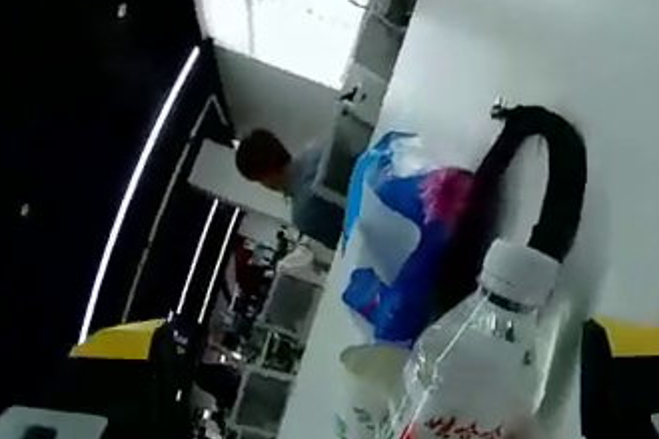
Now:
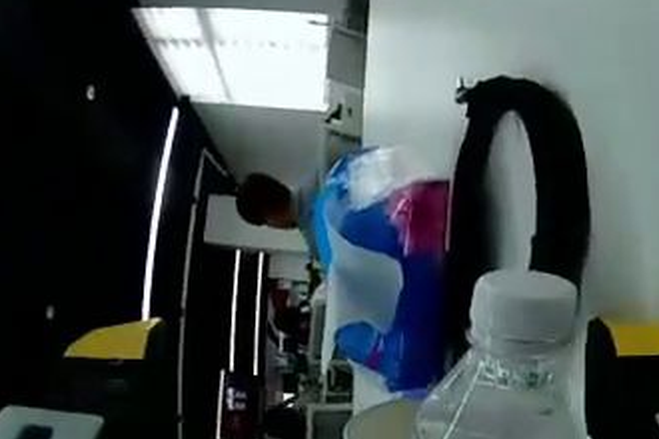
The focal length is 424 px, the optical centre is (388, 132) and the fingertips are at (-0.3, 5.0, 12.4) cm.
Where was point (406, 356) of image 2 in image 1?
[400, 309]
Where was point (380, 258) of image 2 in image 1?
[404, 221]
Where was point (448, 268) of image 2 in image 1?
[451, 244]
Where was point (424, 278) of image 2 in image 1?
[433, 247]
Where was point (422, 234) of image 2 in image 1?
[445, 209]
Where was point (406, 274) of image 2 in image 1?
[421, 239]
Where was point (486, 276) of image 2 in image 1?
[499, 240]
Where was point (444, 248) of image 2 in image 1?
[453, 227]
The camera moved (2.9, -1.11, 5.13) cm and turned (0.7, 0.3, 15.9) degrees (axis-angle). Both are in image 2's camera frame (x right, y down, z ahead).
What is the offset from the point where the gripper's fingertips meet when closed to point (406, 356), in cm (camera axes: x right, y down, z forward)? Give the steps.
Match in image 1: (400, 309)
Lens distortion: too large to triangulate
Depth ~ 22.2 cm
Right of the camera ~ 1.0 cm
Down from the camera ~ 13.1 cm
Offset = (right, down, depth) - fingertips = (1.0, 13.1, 22.2) - (-0.3, 5.0, 12.4) = (1.3, 8.1, 9.8) cm
Would closing now pinch that exact spot? no
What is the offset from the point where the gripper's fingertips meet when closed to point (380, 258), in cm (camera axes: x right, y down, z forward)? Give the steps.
Match in image 1: (404, 221)
Lens distortion: small
Corrected for the turn = (404, 221) rotated by (-0.7, -0.3, -15.9) degrees = (426, 219)
Disparity in x = 426 - 380 = 46 px
Pixels from centre = 426 - 388 = 38 px
Depth = (focal length * move right - pixels from centre * move ahead) / disparity = (424 * 2.9 - 38 * 5.13) / 46 = (1229.6 - 194.94) / 46 = 1034.66 / 46 = 22.5 cm
Right of the camera ~ -0.4 cm
Down from the camera ~ 7.0 cm
Offset = (right, down, depth) - fingertips = (-0.4, 7.0, 22.5) - (-0.3, 5.0, 12.4) = (-0.1, 2.0, 10.1) cm
Would closing now pinch that exact spot? no
